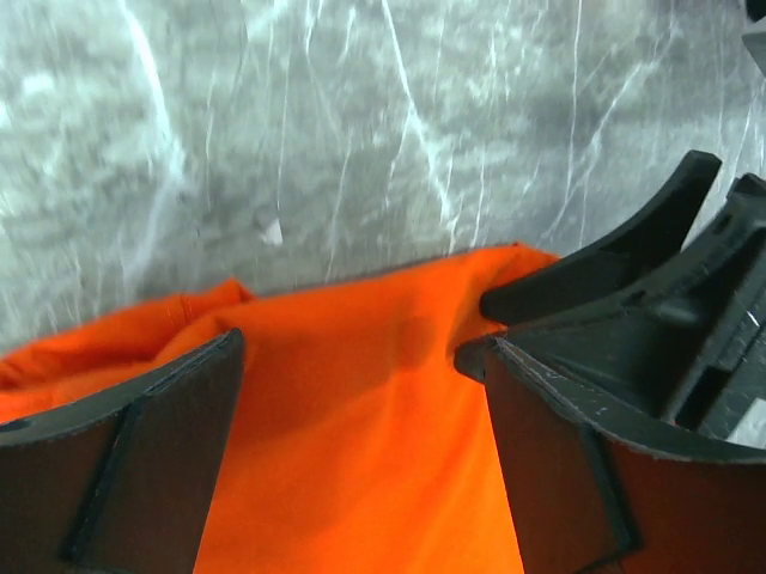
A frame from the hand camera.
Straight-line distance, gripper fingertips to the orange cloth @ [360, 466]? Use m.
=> The gap is 0.080 m.
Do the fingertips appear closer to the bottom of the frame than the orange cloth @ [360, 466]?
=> No.
